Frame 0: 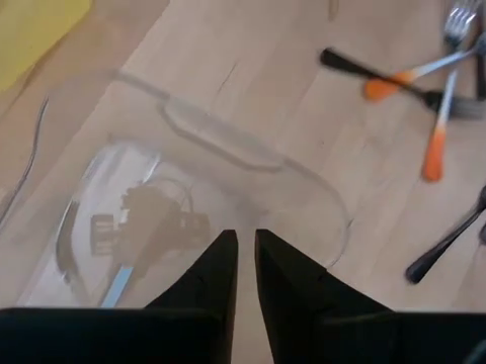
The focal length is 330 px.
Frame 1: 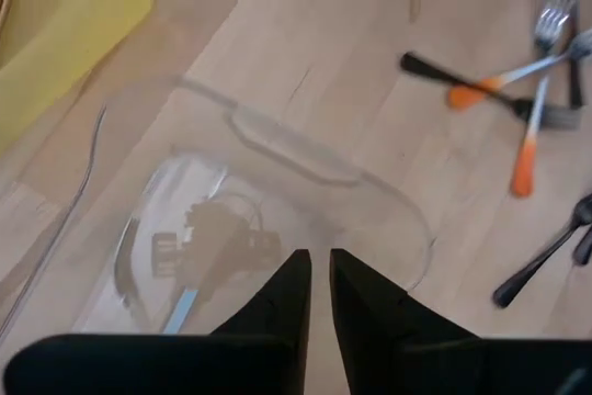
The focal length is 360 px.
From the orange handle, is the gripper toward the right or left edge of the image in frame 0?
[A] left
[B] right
A
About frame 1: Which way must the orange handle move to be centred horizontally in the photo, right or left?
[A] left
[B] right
A
